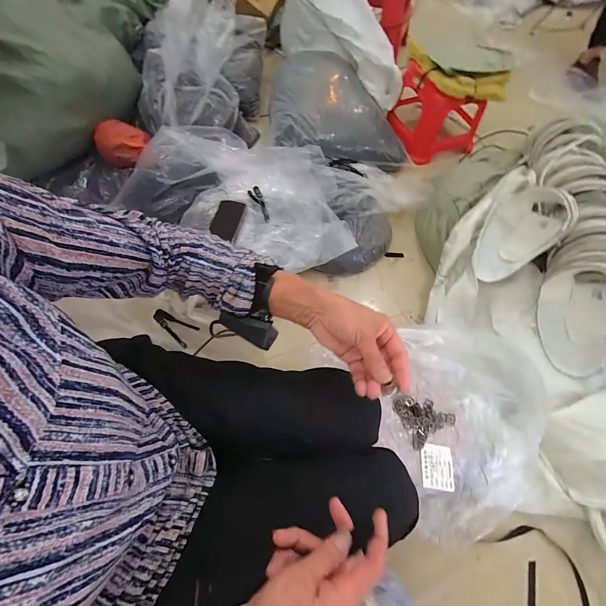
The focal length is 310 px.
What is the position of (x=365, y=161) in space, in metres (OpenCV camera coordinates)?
(0.233, -0.529, 1.159)

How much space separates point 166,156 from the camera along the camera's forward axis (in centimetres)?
94.4

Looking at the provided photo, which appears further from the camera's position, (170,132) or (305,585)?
(170,132)

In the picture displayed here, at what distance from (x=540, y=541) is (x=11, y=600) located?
933 mm

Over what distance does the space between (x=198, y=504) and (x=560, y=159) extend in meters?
1.17

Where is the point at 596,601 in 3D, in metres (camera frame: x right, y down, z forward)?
(0.593, 0.603, 0.627)

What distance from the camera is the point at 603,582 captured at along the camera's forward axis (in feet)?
2.10

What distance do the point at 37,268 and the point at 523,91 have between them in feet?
6.97

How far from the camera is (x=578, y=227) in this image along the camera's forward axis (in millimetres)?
749

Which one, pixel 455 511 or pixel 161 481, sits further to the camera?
pixel 455 511

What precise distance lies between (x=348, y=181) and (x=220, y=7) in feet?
2.29

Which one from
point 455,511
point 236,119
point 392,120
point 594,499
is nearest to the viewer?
point 455,511

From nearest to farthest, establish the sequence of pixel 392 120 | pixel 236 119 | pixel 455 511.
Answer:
pixel 455 511, pixel 236 119, pixel 392 120

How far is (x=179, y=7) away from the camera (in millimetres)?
1131

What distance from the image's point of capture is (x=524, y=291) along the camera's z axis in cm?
79.3

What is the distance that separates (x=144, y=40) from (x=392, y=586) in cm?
174.2

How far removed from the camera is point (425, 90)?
1149mm

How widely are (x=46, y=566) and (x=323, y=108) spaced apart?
151.2 cm

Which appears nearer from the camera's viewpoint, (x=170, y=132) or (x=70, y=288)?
(x=70, y=288)

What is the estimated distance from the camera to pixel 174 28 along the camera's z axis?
44.02 inches

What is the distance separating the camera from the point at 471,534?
22.22 inches

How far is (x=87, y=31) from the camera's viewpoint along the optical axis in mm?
1023

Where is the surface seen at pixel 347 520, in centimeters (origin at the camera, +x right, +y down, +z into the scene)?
(4.3, 20.8, 29.6)
